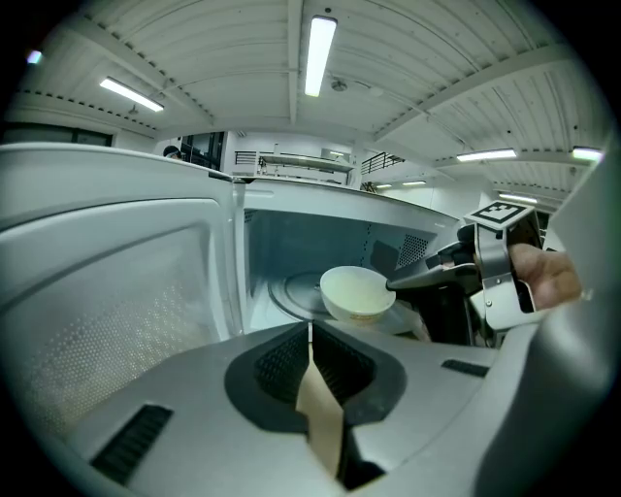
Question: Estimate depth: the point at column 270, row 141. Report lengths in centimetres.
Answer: That's 432.1 cm.

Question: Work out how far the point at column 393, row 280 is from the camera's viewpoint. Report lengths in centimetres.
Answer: Depth: 17.8 cm.

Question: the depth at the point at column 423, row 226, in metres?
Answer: 0.185 m.

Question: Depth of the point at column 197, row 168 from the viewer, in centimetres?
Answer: The camera is 8.1 cm from the point at column 197, row 168.

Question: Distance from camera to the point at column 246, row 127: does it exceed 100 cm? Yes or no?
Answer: yes

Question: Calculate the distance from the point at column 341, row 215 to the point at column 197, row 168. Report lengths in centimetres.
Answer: It's about 14.6 cm.

